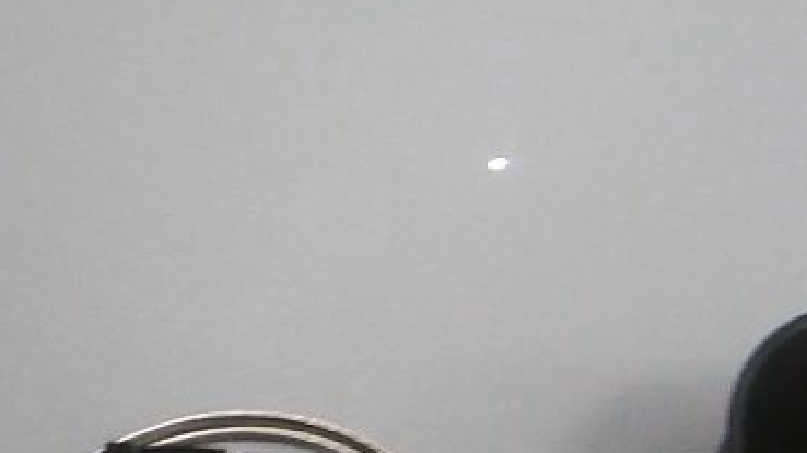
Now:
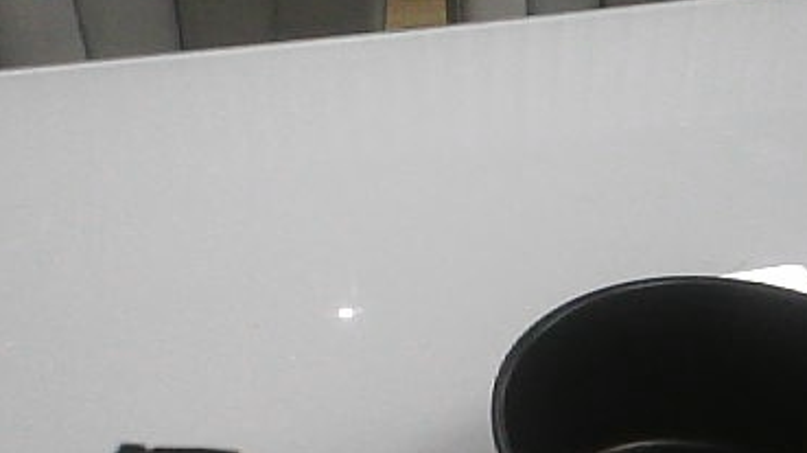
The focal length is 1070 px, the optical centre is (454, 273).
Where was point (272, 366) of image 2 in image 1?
[482, 263]
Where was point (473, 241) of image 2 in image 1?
[707, 181]
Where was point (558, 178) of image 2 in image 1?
out of view
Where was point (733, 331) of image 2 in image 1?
out of view
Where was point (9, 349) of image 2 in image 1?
[236, 174]
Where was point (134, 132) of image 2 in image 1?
out of view
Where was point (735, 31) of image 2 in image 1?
out of view
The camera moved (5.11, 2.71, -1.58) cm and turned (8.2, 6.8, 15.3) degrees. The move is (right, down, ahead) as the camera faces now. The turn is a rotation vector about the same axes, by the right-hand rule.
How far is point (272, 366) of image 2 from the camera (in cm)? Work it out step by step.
Same point in image 1: (482, 263)
Lens distortion: small
With the camera's turn undone = (482, 263) rotated by (-8.2, -6.8, -15.3) degrees = (373, 425)
Shift in x = 373 - 272 = 101 px
Pixels from centre = 373 - 454 = -81 px
Depth = (focal length × move right - pixels from centre × move ahead) / shift = (1070 × 5.11 - (-81) × (-1.58)) / 101 = (5467.7 - 127.98) / 101 = 5339.72 / 101 = 52.9 cm
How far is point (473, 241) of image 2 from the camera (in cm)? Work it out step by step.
Same point in image 1: (707, 181)
Lens distortion: small
With the camera's turn undone = (707, 181) rotated by (-8.2, -6.8, -15.3) degrees = (564, 288)
Shift in x = 564 - 473 = 91 px
Pixels from centre = 564 - 454 = 110 px
Depth = (focal length × move right - pixels from centre × move ahead) / shift = (1070 × 5.11 - 110 × (-1.58)) / 91 = (5467.7 - (-173.8)) / 91 = 5641.5 / 91 = 62.0 cm
